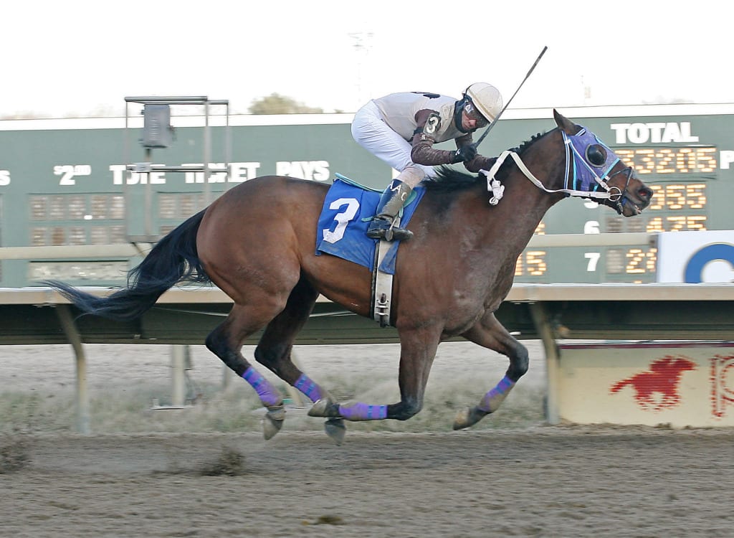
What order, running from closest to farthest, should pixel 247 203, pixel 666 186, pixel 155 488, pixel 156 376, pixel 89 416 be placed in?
pixel 155 488, pixel 247 203, pixel 89 416, pixel 156 376, pixel 666 186

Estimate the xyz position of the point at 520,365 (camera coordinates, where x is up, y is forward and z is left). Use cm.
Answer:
(-56, 1042, -89)

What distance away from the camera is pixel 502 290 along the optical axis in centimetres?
1002

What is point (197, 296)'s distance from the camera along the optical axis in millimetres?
12062

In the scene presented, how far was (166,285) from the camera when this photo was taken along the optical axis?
35.0ft

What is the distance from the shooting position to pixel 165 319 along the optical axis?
12.8 m

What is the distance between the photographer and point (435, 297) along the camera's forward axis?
9625 millimetres

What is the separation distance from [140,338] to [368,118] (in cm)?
317

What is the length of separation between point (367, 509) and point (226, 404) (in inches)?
274

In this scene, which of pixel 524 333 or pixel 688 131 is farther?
pixel 688 131

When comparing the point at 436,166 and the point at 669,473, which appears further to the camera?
the point at 436,166

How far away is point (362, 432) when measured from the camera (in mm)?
12570

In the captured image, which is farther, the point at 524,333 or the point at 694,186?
the point at 694,186

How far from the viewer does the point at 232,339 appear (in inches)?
397

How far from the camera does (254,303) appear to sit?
10.0 m

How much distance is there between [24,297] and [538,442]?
350cm

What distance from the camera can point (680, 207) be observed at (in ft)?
71.9

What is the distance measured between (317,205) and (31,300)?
8.53 feet

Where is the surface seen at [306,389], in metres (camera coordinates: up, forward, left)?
(-0.70, 10.45, 0.35)

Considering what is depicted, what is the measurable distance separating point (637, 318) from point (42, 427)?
172 inches

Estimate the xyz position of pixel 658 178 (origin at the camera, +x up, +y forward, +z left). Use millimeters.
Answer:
(1113, 22094, -3576)

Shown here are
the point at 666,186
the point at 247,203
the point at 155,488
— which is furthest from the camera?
the point at 666,186

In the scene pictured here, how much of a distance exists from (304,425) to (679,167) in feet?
34.0
